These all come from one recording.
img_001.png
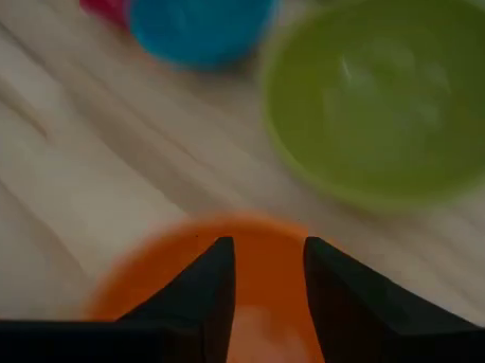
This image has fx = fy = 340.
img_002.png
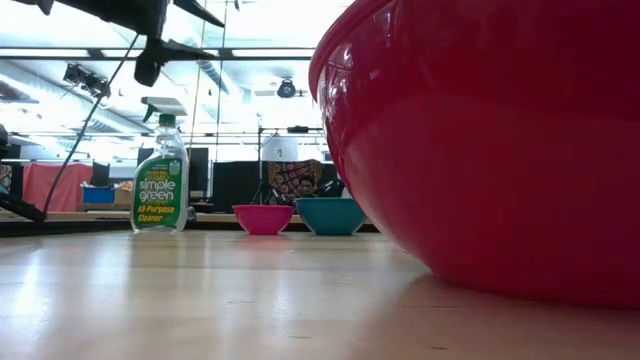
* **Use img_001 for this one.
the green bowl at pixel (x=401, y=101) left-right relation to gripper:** right
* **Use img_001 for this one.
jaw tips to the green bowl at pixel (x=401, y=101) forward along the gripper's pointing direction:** 20 centimetres
